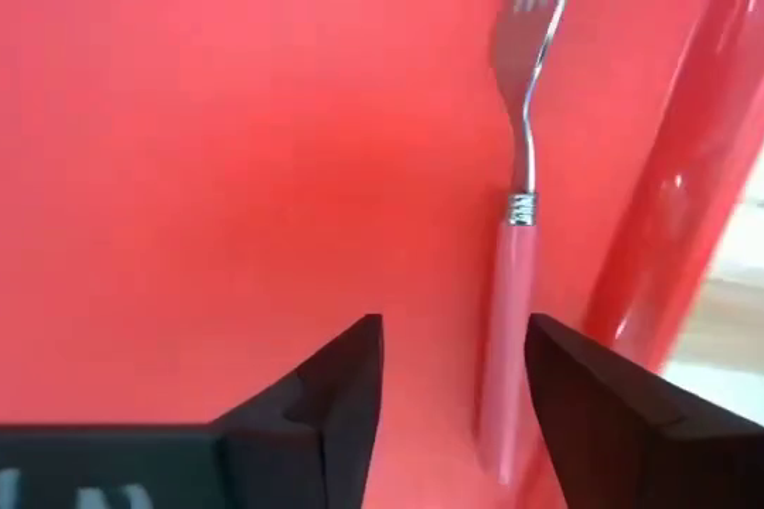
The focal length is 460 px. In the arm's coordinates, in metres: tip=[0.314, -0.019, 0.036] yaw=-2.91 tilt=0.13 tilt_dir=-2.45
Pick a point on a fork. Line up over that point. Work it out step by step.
Fork: at (527, 23)
Spot straight below the gripper: (429, 280)
Offset right in the picture ≈ 0.026 m
Offset up in the picture ≈ 0.075 m
Picture right, in the arm's axes = (cos(yaw), sin(yaw)) = (cos(-2.91), sin(-2.91)) = (-0.973, -0.230)
Picture up, in the arm's axes = (-sin(yaw), cos(yaw)) = (0.230, -0.973)
Move = offset right × picture right + offset up × picture up = 0.026 × (-0.973, -0.230) + 0.075 × (0.230, -0.973) = (-0.008, -0.079) m
Goal = tip + move = (0.314, -0.019) + (-0.008, -0.079) = (0.306, -0.098) m
Length of the move = √((-0.008)² + (-0.079)²) = 0.079 m
Lined up to begin with (within 0.02 m)? 0.079 ≥ 0.02, so no
